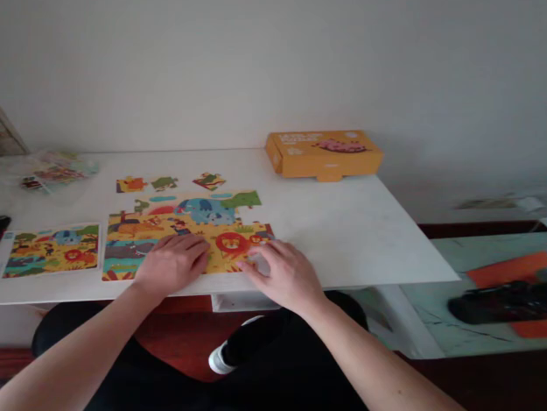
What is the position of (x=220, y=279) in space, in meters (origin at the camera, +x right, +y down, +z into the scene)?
(-0.089, 0.165, 0.455)

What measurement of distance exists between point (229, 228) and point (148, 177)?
249mm

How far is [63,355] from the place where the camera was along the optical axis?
0.241m

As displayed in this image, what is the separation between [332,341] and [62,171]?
62.6 centimetres

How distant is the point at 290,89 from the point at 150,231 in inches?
27.90

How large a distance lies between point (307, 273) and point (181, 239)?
20.3cm

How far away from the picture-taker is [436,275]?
574 mm

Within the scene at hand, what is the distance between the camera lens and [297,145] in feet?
2.172

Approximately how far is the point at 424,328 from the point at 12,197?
1.011 meters

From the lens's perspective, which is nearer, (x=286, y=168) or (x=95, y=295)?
(x=95, y=295)

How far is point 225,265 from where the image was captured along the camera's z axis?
466 mm

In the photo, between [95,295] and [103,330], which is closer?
[103,330]

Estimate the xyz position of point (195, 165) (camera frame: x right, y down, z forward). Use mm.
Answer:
(-185, -129, 635)

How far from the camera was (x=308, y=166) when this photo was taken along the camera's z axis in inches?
25.56

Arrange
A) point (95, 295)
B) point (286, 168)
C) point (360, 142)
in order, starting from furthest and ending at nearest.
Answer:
point (360, 142) > point (286, 168) > point (95, 295)

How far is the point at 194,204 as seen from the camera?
21.41 inches

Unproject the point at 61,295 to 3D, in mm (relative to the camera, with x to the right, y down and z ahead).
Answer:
(-328, 192, 359)

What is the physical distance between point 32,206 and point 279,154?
21.43 inches

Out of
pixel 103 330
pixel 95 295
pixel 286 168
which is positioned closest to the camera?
pixel 103 330

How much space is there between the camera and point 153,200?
1.727ft

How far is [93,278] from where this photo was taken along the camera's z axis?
388 millimetres

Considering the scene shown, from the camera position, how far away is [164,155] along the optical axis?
2.107ft

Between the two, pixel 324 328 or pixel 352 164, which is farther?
pixel 352 164
